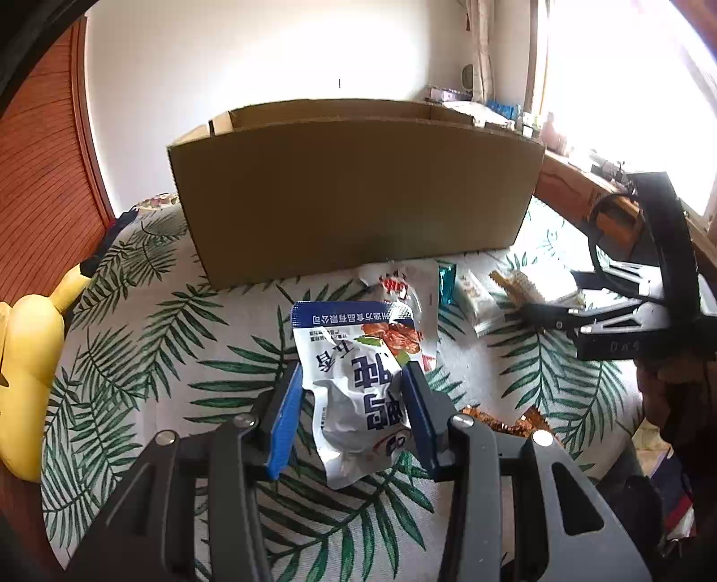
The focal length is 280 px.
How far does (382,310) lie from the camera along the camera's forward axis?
13.8 centimetres

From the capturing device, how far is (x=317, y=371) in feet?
0.37

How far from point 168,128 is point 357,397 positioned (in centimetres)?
211.4

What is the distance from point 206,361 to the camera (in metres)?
0.16

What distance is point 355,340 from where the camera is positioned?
0.12 m

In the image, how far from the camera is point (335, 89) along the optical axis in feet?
5.09

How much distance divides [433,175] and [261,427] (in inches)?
7.43

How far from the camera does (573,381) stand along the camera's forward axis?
15.0 centimetres

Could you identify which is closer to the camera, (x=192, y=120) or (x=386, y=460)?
(x=386, y=460)

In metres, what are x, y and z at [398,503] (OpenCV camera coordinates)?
(0.020, 0.101, 0.105)

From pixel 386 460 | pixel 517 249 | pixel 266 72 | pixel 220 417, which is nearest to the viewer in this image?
pixel 386 460

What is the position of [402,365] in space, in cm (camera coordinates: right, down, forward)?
(2.1, 3.1, 12.2)

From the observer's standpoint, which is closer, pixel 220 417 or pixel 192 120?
pixel 220 417

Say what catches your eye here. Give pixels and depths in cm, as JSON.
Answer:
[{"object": "blue-and-white snack pouch", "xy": [361, 381], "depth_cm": 11.1}]

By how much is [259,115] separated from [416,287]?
0.31 metres

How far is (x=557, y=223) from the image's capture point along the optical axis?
0.33 metres

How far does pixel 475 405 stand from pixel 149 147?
7.246 feet

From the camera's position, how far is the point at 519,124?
4.203ft
